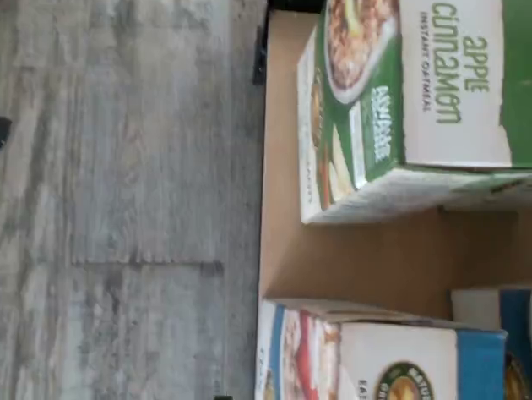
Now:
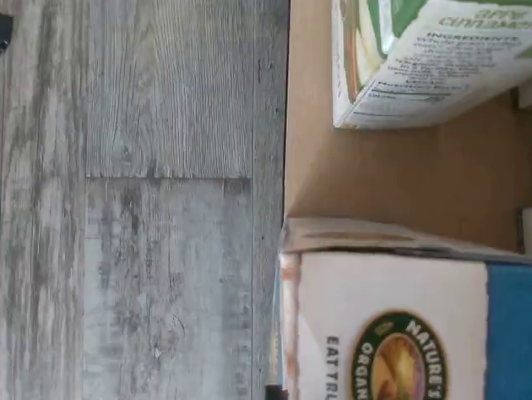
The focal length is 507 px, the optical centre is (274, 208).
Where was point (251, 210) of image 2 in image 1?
[223, 292]
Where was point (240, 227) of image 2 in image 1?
[213, 307]
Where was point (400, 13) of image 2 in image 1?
[372, 170]
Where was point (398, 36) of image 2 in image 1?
[369, 182]
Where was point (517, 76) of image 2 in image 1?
[444, 201]
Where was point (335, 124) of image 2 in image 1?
[303, 221]
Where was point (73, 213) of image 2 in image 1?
[58, 296]
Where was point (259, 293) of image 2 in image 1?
[230, 367]
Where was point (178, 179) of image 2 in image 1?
[158, 264]
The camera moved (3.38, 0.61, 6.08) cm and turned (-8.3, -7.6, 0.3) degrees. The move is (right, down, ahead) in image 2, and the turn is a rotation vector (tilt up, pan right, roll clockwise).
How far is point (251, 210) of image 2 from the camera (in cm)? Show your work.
In image 1: (223, 292)
Lens distortion: small
With the camera's turn undone = (223, 292) rotated by (8.3, 7.6, -0.3) degrees = (291, 218)
Disparity in x = 291 − 251 = 40 px
Pixels from centre = 291 − 274 = 17 px
Depth = (focal length × move right − pixels from centre × move ahead) ÷ disparity = (507 × 3.38 − 17 × 6.08) ÷ 40 = (1713.66 − 103.36) ÷ 40 = 1610.3 ÷ 40 = 40.3 cm
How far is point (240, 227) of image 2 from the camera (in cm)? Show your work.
In image 1: (213, 307)
Lens distortion: small
With the camera's turn undone = (213, 307) rotated by (8.3, 7.6, -0.3) degrees = (281, 232)
Disparity in x = 281 − 240 = 41 px
Pixels from centre = 281 − 274 = 7 px
Depth = (focal length × move right − pixels from centre × move ahead) ÷ disparity = (507 × 3.38 − 7 × 6.08) ÷ 41 = (1713.66 − 42.56) ÷ 41 = 1671.1 ÷ 41 = 40.8 cm
